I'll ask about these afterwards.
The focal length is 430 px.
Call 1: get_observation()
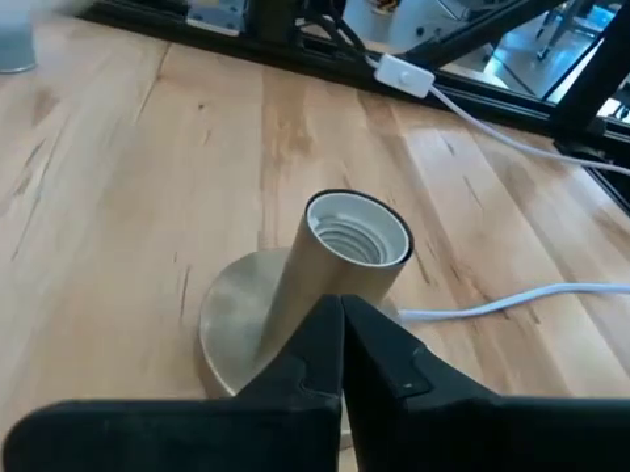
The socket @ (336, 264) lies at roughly 5.8in from the camera.
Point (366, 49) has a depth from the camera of 17.5in.
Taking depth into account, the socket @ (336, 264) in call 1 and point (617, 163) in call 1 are 21.5in apart.
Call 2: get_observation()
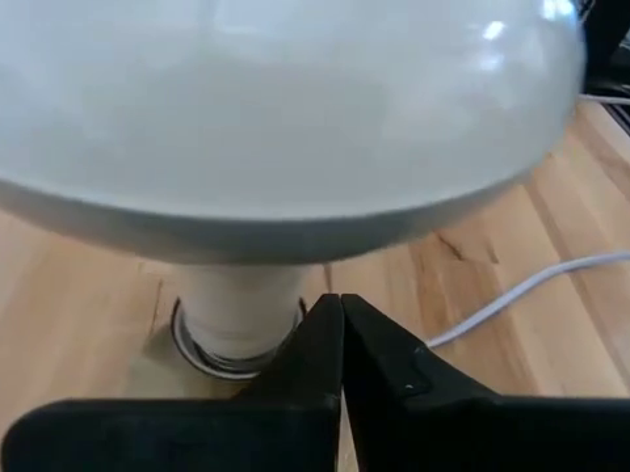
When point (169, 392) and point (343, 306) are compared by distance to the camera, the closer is point (343, 306).
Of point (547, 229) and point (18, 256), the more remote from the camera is point (547, 229).
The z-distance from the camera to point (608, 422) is 1.4in.
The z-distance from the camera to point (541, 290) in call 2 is 10.1in.
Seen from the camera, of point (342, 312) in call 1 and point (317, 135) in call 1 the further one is point (317, 135) in call 1.
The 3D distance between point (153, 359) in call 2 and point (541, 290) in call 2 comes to 8.7in.
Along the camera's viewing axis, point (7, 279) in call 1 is 7.1in out.
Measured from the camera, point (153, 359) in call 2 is 7.7in away.
